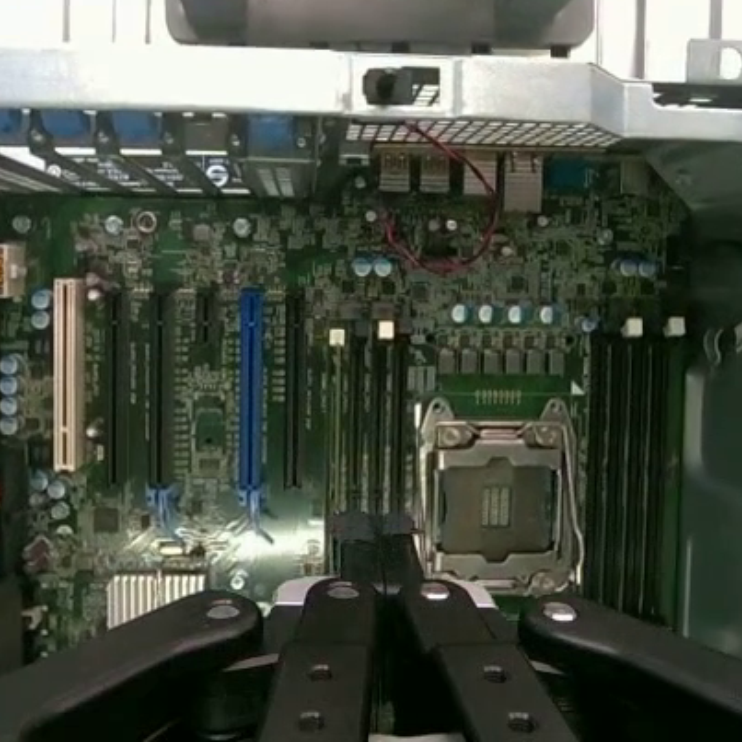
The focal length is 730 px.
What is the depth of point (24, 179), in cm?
28.8
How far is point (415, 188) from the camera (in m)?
0.332
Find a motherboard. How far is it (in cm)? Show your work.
Position in the image: (243, 382)
Endpoints: (2, 427), (590, 388)
Size in the image = √((590 − 2)² + (427 − 388)²) = 589 px
True size ≈ 27.6 cm
Depth = focal length × true size ÷ size in the image = 730 × 27.6 ÷ 589 = 34.2 cm
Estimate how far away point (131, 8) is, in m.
0.355
